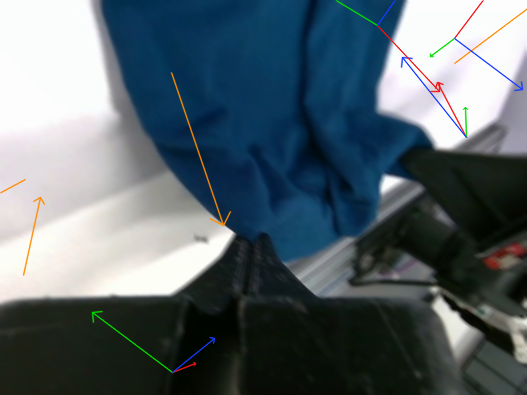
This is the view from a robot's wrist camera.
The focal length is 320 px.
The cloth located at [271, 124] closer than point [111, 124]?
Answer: No.
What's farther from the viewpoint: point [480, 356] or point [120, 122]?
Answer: Point [480, 356].
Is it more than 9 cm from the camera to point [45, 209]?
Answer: Yes.
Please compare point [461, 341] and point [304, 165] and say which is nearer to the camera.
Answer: Point [304, 165].
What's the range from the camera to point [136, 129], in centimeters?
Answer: 15.4 cm.
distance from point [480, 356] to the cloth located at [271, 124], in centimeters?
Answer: 266.7 cm.
